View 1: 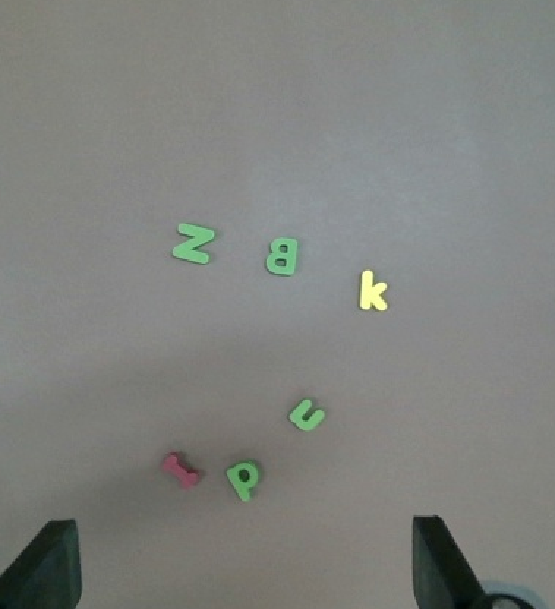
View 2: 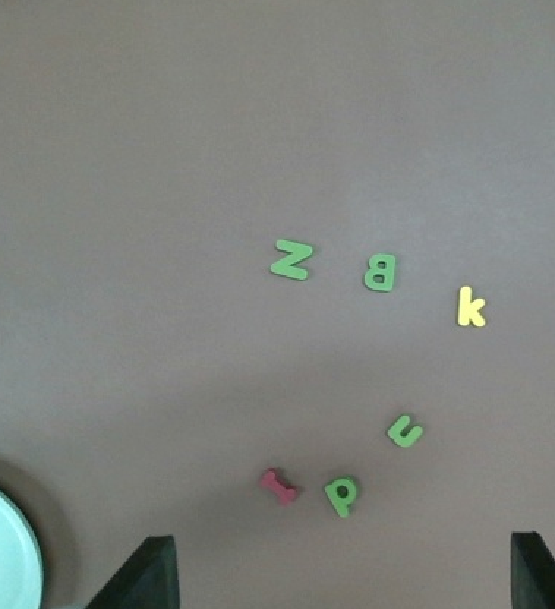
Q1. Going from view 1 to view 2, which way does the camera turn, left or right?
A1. Left

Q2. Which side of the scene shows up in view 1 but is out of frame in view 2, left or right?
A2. Right

